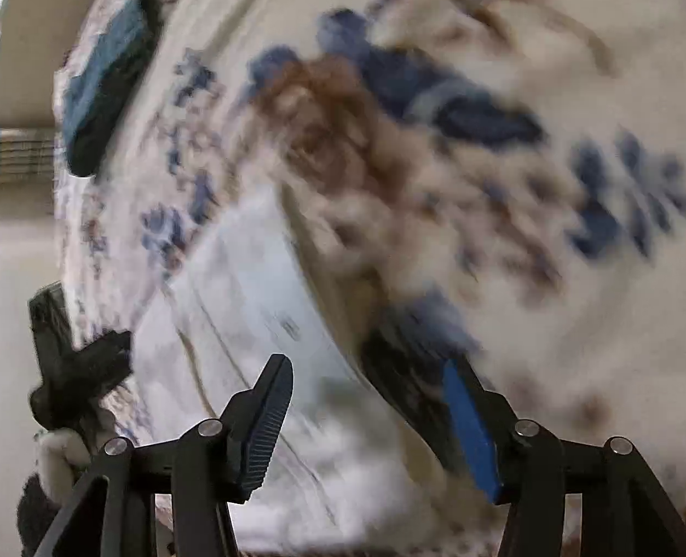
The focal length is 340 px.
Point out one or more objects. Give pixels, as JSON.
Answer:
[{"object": "white pants", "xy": [238, 320]}, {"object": "label", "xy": [290, 325]}]

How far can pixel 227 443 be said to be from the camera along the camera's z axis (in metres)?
0.073

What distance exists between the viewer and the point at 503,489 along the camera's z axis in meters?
0.055

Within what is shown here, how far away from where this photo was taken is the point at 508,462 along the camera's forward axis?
0.198 ft

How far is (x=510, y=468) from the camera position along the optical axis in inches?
2.32

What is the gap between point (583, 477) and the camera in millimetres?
50

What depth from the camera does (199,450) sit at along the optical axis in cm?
6.7

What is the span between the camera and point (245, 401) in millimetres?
92

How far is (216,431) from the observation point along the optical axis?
74 mm
